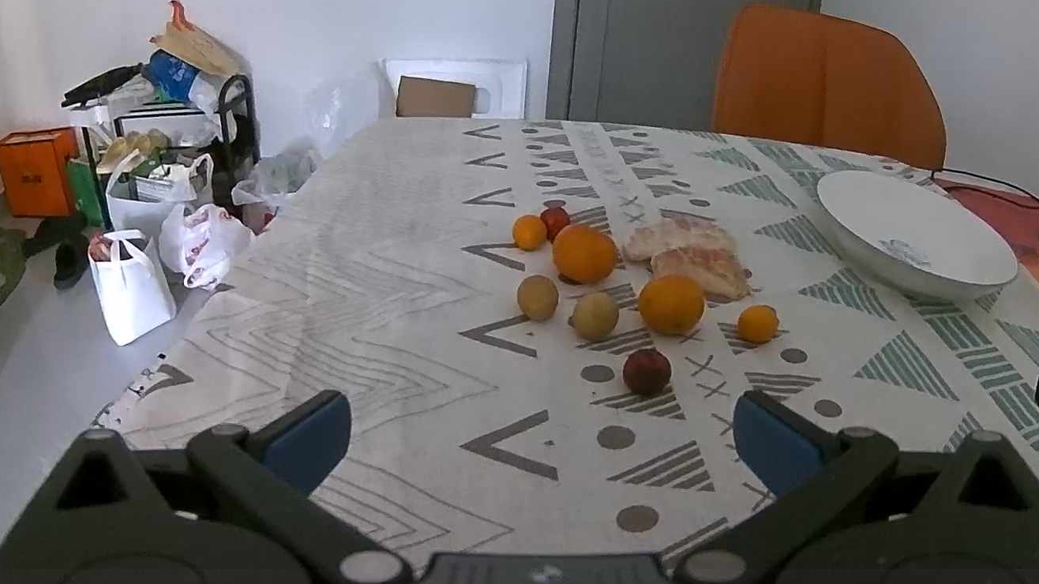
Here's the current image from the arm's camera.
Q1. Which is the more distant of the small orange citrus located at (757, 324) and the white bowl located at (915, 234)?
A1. white bowl

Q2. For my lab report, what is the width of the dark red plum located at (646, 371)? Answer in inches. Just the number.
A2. 1.0

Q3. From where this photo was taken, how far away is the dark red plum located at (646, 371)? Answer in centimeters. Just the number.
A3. 30.1

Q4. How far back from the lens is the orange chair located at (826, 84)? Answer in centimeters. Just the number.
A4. 92.4

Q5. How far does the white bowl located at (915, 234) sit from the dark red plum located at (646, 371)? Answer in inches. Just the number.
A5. 14.3

